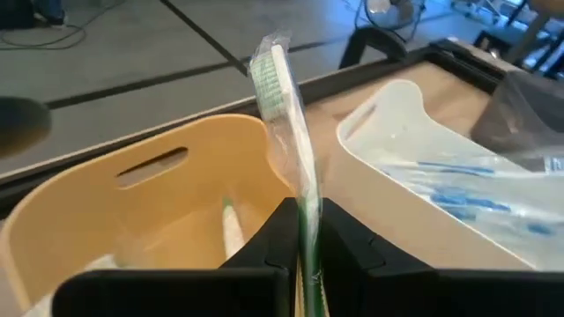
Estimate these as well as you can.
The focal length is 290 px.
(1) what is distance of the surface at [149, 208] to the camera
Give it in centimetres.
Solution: Roughly 18.6 centimetres.
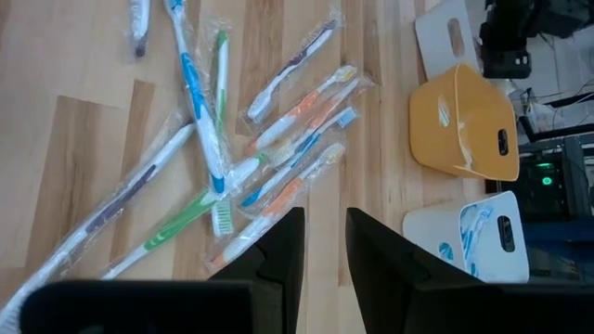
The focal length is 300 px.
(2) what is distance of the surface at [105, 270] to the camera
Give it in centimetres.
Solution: Roughly 20.2 centimetres.
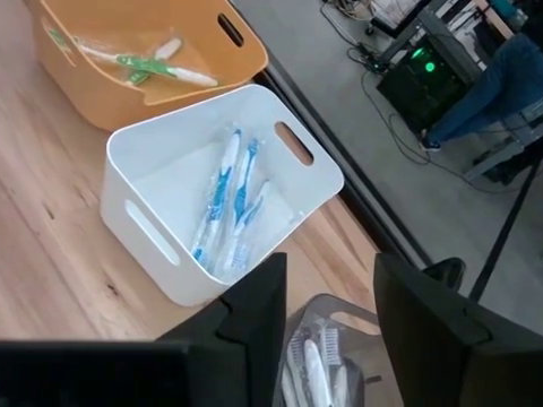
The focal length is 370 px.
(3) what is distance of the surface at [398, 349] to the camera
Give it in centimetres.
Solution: Roughly 8.4 centimetres.
